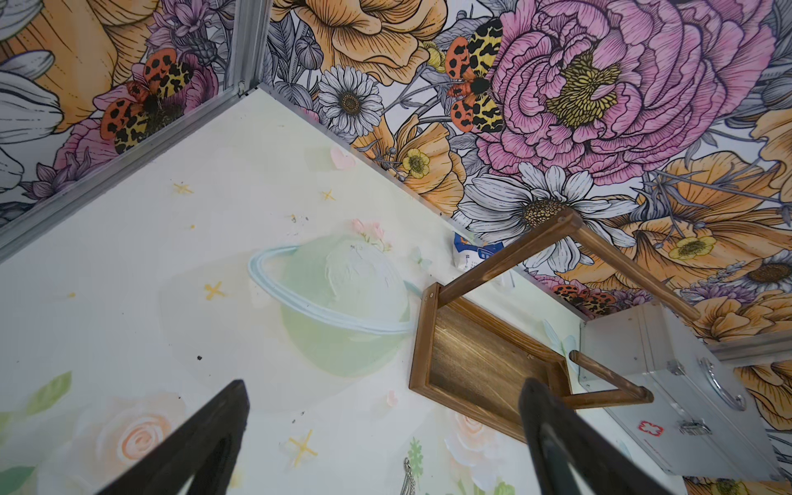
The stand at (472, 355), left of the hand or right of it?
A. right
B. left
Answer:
A.
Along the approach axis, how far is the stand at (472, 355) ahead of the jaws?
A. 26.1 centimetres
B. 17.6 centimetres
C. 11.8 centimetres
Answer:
A.
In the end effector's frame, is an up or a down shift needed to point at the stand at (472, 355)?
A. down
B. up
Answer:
A.
